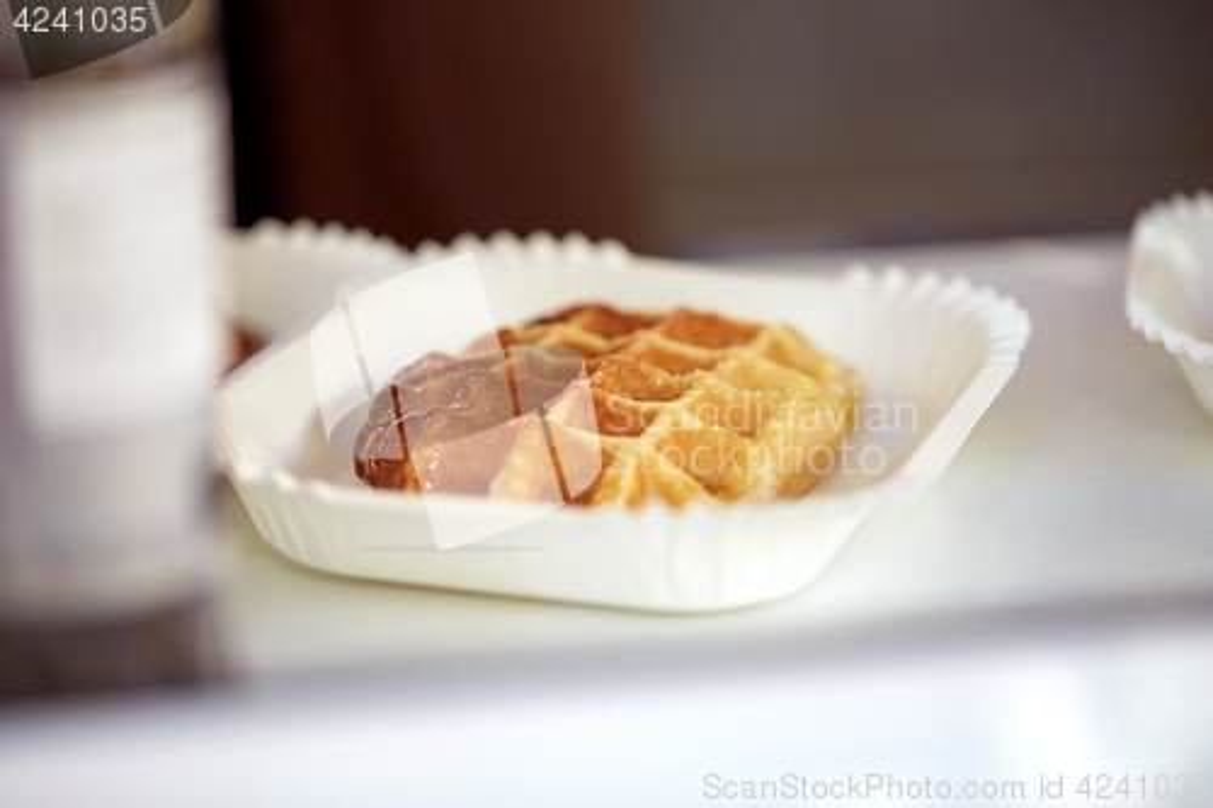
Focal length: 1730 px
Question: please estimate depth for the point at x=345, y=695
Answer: 31.0 cm

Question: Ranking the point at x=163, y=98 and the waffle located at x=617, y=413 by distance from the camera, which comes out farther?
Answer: The waffle located at x=617, y=413

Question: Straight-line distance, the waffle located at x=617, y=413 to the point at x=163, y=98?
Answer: 13.9 cm

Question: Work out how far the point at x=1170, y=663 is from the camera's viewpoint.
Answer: 32.3 cm

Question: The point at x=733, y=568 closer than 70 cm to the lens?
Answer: Yes

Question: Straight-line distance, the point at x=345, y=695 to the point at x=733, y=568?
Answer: 7.5 cm

